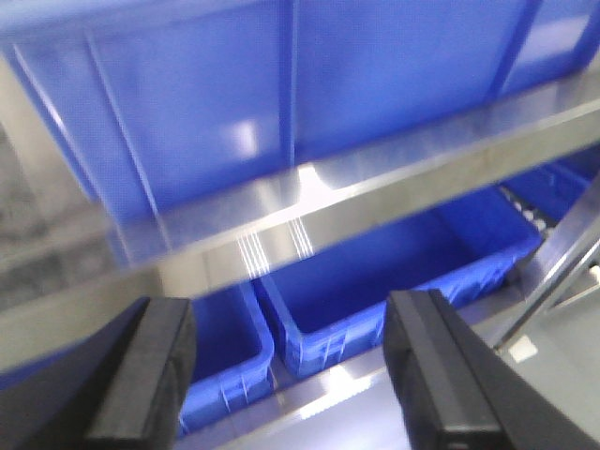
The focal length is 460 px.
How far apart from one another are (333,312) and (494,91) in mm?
478

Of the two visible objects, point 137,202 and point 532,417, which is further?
point 137,202

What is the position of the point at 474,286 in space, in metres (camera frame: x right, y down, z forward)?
(0.302, 0.135, 0.762)

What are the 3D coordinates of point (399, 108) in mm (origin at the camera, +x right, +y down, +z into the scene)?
(82, -71, 346)

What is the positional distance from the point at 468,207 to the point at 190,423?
1.883 ft

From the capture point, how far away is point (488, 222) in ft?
2.609

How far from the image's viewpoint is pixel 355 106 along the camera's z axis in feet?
1.060

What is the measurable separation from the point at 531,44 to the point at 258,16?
0.236m

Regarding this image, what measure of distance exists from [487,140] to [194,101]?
0.715 ft

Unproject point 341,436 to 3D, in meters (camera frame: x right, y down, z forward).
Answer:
(0.110, 0.497, 0.997)

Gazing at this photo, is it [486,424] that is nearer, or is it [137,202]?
[486,424]

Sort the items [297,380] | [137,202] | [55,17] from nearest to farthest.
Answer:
[55,17], [137,202], [297,380]

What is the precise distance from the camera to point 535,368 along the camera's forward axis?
1.098 m

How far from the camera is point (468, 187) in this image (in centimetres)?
38.0

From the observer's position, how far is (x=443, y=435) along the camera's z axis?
7.6 cm

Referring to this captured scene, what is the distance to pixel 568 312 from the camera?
3.889 ft

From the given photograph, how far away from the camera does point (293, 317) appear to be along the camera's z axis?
753 mm

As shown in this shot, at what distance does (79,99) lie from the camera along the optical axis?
0.235 m

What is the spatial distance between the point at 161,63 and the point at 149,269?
0.122m

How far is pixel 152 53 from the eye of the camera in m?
0.231

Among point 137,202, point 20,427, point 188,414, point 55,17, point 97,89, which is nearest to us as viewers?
point 20,427

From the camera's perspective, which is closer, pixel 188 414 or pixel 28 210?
pixel 28 210

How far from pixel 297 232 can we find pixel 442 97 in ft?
0.515
